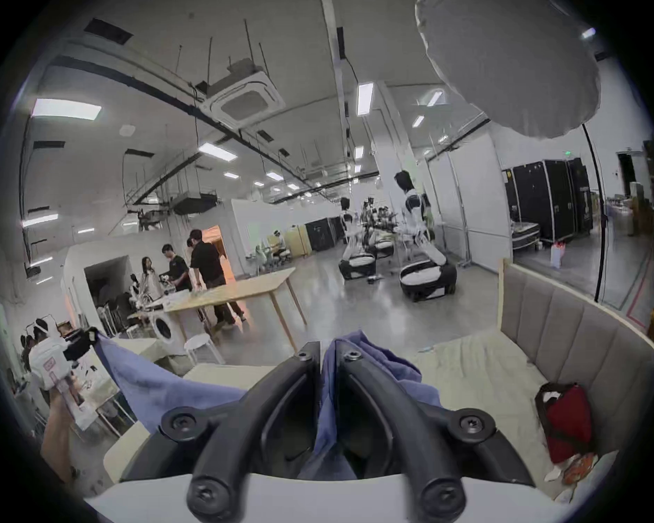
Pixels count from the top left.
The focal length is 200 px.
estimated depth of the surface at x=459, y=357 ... 0.71 m
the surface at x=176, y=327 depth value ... 2.13 m
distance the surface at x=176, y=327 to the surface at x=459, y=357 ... 3.08 m
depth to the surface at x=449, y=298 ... 2.02 m
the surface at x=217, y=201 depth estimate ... 6.63 m
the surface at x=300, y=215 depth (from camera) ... 7.75 m
